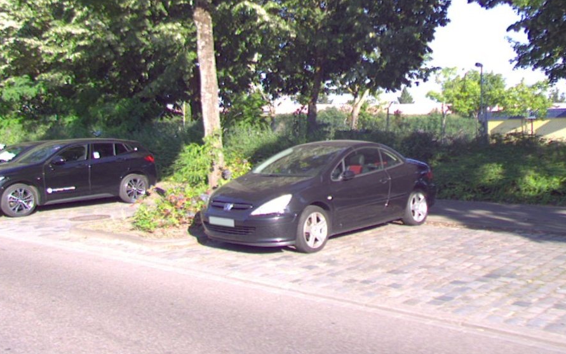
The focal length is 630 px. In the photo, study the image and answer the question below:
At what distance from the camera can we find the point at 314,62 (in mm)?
19737

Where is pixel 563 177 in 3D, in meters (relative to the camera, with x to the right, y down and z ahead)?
(5.40, 0.00, 11.91)

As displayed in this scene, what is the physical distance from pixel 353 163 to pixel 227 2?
12896mm

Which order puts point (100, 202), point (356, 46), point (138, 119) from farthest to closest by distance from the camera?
point (138, 119) → point (356, 46) → point (100, 202)

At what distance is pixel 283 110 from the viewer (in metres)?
19.0

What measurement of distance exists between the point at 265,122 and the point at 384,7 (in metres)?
5.23

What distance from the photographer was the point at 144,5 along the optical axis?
811 inches

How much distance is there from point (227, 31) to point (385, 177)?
1259 centimetres

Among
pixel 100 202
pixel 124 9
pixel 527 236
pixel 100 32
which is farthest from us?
pixel 100 32

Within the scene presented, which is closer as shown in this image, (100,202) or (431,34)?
(100,202)

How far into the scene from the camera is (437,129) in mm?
15319

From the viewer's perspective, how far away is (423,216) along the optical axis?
1052cm

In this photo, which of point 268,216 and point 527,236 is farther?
point 527,236

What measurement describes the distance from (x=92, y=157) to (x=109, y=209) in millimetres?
1310

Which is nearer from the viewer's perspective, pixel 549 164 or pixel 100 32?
pixel 549 164

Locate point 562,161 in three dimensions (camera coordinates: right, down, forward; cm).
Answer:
(583, -31, 1291)

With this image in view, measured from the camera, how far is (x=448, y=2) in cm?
1904

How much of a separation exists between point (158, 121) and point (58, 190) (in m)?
10.0

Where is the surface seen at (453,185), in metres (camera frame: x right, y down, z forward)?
(3.56, 0.17, 13.08)

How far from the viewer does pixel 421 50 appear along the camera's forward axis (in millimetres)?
19505

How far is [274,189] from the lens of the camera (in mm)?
8308

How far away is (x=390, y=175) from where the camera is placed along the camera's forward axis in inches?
382

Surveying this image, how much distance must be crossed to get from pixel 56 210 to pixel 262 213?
7937 mm
